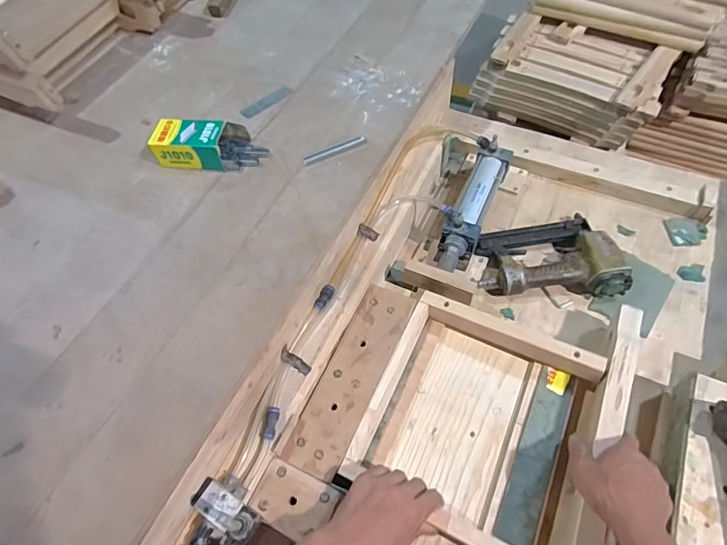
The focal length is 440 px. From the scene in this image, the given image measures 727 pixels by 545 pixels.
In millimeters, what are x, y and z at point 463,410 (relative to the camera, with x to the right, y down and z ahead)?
(147, 202, 650)

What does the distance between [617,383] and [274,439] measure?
45.9 cm

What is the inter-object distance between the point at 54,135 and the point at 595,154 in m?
1.047

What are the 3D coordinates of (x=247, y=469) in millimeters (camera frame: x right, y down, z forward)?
(-146, 249, 558)

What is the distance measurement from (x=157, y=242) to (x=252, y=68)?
428 millimetres

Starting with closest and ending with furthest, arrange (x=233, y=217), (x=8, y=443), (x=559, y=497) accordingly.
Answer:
(x=8, y=443), (x=559, y=497), (x=233, y=217)

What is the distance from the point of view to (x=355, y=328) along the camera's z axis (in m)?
0.669

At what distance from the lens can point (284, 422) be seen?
59.1 centimetres

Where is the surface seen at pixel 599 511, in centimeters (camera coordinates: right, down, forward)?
(25.6, 25.9, 47.9)

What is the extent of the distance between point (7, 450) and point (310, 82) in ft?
2.424

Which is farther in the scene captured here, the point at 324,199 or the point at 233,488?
the point at 324,199

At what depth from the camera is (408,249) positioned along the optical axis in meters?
0.827

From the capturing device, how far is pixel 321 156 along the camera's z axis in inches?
29.18

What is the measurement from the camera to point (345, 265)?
70.4 cm

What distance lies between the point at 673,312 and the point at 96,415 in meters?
0.854

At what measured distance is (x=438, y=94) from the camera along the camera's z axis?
89.0 centimetres

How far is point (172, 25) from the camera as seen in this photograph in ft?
3.196

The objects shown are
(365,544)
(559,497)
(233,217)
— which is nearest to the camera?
(365,544)

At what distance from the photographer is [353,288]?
689 millimetres

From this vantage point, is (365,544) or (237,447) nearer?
(365,544)

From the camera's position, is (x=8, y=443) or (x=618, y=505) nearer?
(x=618, y=505)

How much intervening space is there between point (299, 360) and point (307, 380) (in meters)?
0.032

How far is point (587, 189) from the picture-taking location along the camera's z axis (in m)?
0.872
